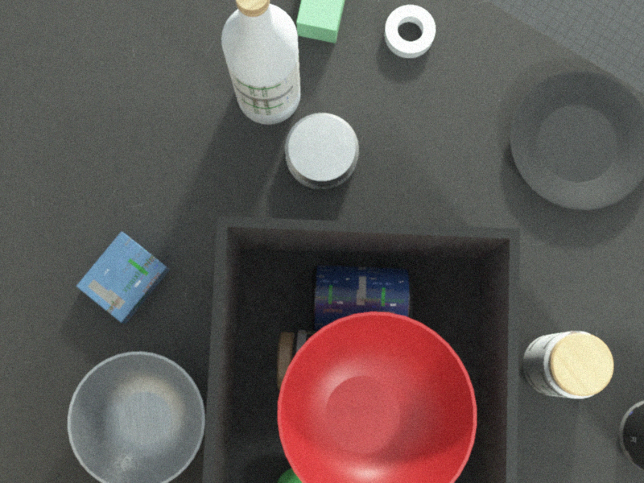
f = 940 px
From where the picture was taken, the bottle at (262, 60) is about 91.6 centimetres away.
The depth of the point at (422, 340) is 94.9 centimetres.
From where the picture was taken, the point at (112, 101) is about 112.2 centimetres away.
